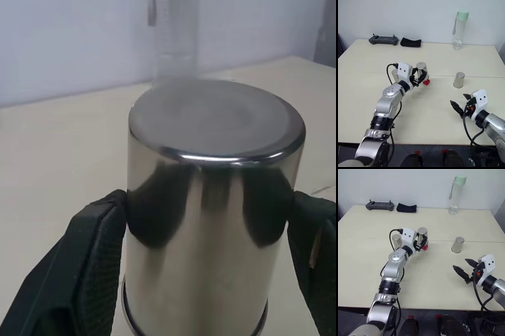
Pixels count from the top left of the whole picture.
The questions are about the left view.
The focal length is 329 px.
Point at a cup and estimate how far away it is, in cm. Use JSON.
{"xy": [207, 224], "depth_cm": 8.2}
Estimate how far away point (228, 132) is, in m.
0.088
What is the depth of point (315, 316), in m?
0.080
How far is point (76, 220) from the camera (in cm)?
8.0
